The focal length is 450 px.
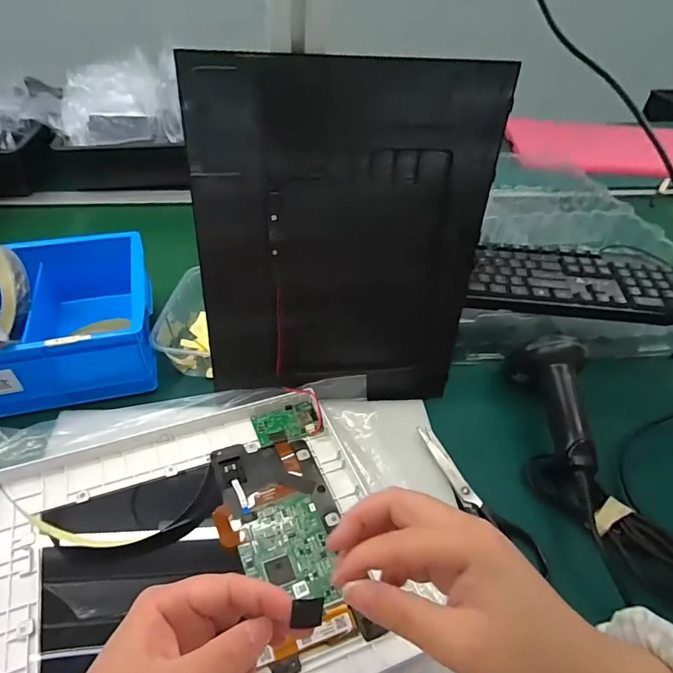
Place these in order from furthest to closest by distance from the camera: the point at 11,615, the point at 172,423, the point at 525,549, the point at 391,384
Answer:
1. the point at 391,384
2. the point at 172,423
3. the point at 525,549
4. the point at 11,615

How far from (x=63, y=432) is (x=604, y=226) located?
0.808 metres

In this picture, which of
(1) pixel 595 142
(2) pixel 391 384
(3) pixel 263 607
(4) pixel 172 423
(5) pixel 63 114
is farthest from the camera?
(1) pixel 595 142

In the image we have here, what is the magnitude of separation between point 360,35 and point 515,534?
73.6 centimetres

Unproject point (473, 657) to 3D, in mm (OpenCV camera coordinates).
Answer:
(52, 122, 156)

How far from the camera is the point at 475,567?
171 mm

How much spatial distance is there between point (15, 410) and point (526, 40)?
75.7 centimetres

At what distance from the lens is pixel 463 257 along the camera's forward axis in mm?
426

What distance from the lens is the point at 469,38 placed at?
27.25 inches

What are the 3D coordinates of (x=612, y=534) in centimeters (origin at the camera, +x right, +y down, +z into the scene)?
(23.4, 17.1, 37.4)

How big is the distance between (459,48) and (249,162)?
0.499 meters

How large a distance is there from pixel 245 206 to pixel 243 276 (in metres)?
0.058

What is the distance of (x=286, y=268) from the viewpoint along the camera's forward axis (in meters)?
0.398

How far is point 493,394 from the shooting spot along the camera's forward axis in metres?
0.492

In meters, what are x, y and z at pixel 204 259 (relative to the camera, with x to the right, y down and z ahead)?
(-0.112, -0.061, 0.382)

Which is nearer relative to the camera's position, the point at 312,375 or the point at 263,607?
the point at 263,607

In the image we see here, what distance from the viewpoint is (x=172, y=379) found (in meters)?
0.484

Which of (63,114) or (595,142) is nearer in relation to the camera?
(63,114)

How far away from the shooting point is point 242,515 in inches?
13.63

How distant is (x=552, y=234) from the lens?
29.54 inches

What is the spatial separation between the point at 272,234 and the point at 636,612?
33.9 centimetres

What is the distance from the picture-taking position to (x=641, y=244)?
0.719 meters

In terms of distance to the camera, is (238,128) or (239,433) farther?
(239,433)
